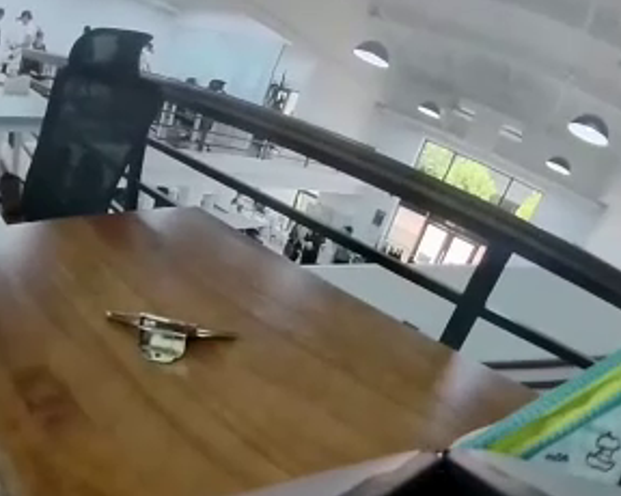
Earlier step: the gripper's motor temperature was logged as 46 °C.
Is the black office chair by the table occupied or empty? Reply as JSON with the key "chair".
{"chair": "empty"}

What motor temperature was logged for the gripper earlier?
46 °C

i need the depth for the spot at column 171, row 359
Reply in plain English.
Roughly 0.397m from the viewpoint.

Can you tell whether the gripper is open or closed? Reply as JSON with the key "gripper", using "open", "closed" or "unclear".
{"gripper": "unclear"}

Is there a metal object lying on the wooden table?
Yes, a small metal object is lying on the table.

